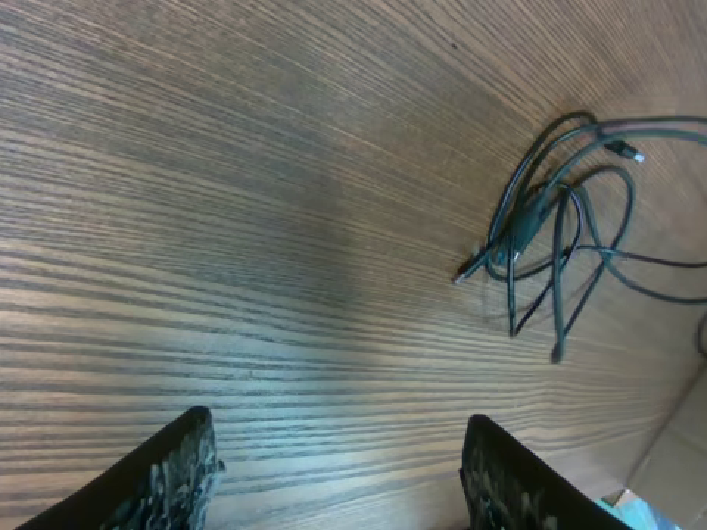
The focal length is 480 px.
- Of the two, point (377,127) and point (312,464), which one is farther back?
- Point (312,464), it's more distant.
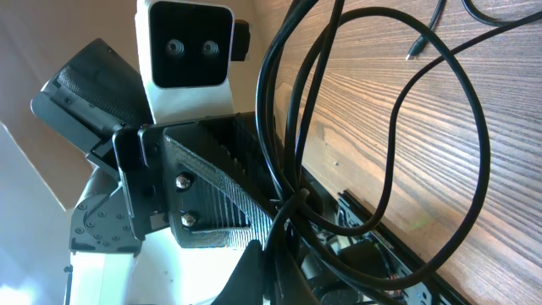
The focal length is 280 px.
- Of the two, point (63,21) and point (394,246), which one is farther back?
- Point (63,21), it's more distant.
